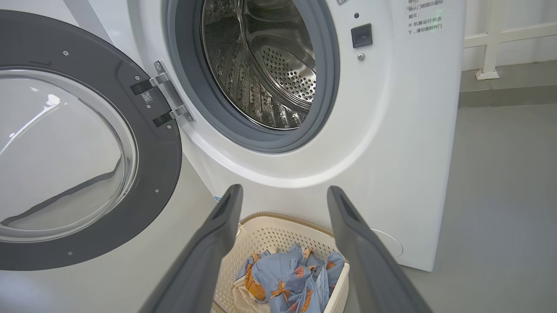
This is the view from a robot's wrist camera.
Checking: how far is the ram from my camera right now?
Not in the image

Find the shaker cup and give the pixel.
Shaker cup not found

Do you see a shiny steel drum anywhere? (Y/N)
Y

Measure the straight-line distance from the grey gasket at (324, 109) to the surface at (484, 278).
42.2cm

